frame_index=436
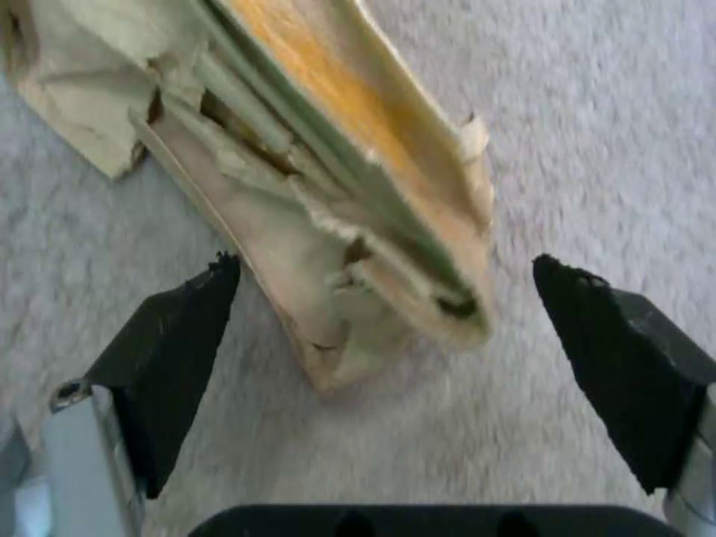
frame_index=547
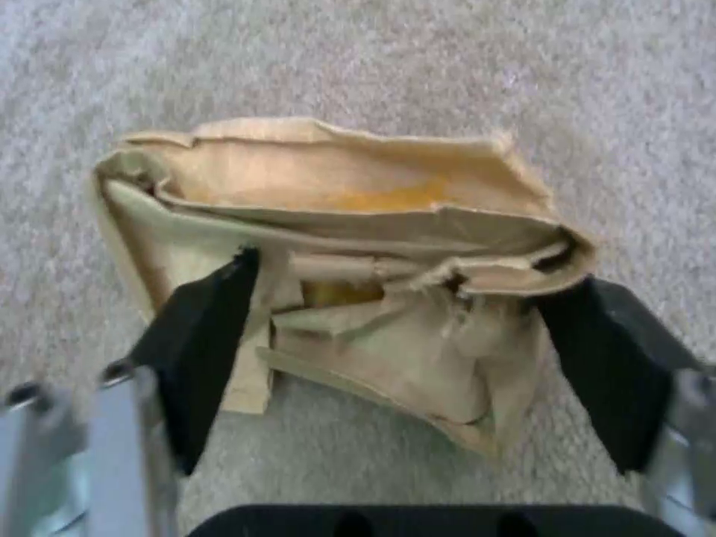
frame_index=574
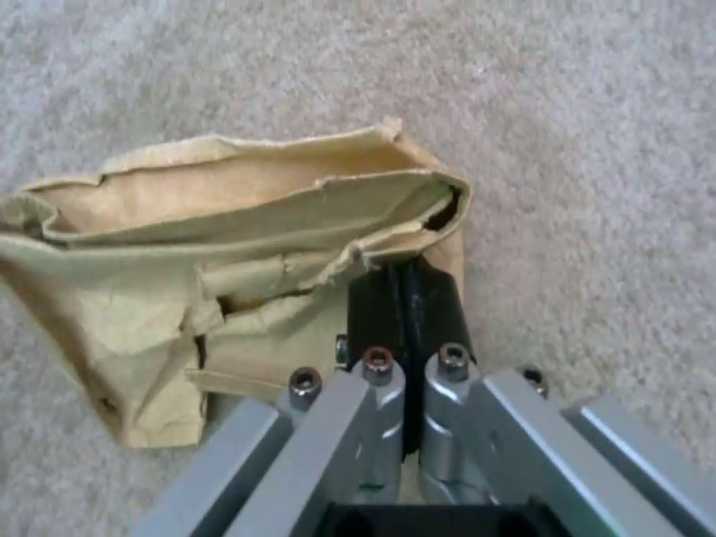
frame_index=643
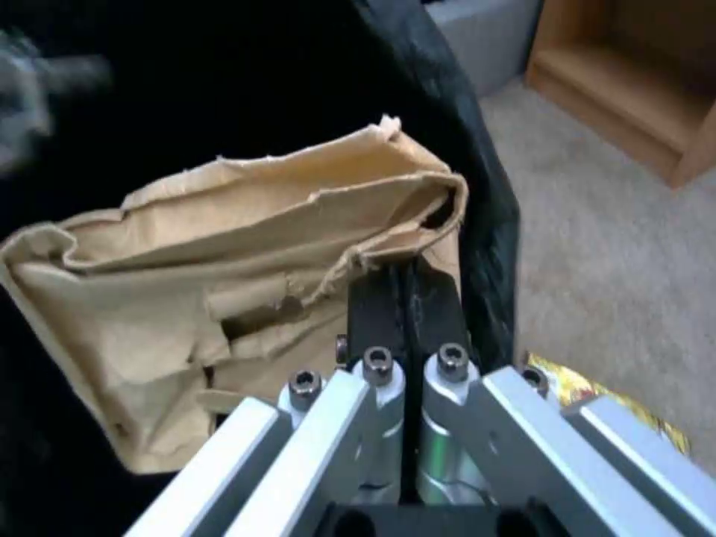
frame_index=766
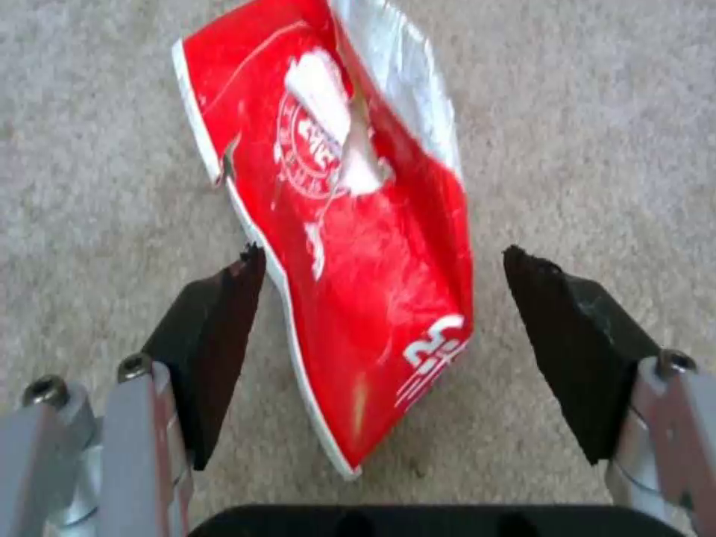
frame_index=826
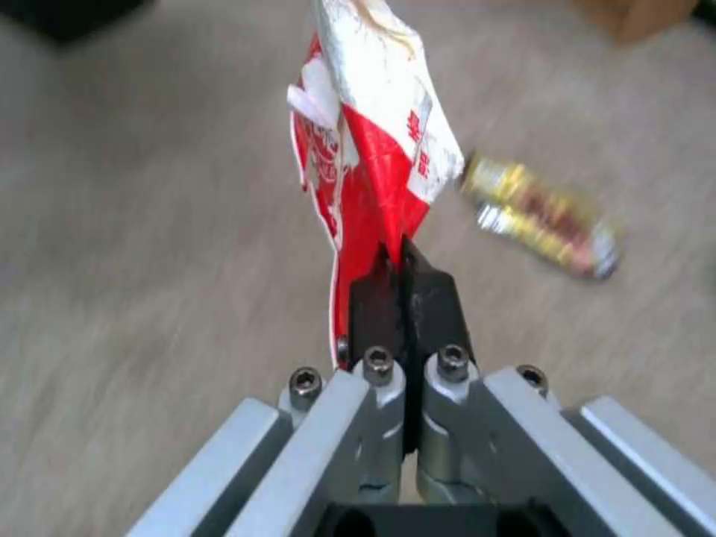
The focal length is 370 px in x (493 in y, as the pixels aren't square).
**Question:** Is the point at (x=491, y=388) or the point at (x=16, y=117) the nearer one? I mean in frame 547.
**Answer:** the point at (x=491, y=388)

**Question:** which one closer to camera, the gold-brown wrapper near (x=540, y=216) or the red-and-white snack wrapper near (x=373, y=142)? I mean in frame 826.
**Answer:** the red-and-white snack wrapper

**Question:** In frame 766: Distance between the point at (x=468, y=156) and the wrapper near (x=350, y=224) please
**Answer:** about 8.2 cm

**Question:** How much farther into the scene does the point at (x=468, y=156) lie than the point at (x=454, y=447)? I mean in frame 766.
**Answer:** about 3.7 cm

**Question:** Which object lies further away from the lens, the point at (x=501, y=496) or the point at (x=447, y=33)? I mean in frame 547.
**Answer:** the point at (x=447, y=33)

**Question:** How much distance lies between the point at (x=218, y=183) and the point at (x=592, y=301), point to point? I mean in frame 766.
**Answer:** about 13.2 cm

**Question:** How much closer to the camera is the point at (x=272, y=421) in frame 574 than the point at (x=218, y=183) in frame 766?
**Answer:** 6.9 cm

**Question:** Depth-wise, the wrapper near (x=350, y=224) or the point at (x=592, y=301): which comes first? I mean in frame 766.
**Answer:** the point at (x=592, y=301)

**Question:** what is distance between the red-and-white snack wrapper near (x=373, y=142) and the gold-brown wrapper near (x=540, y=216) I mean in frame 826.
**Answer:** about 35.5 cm

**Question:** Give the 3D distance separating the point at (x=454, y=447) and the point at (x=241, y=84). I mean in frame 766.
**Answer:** about 13.3 cm

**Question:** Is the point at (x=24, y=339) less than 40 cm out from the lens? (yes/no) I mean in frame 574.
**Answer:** yes

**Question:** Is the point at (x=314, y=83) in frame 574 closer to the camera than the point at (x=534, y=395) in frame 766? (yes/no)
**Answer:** no

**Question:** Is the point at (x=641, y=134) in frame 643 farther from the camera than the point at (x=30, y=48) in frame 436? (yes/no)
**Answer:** yes

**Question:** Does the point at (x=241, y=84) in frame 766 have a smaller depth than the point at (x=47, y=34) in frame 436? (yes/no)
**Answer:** no

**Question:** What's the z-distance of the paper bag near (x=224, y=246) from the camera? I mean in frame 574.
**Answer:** about 12.4 cm

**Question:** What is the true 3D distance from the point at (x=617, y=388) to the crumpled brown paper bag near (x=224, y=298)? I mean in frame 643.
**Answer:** about 53.7 cm

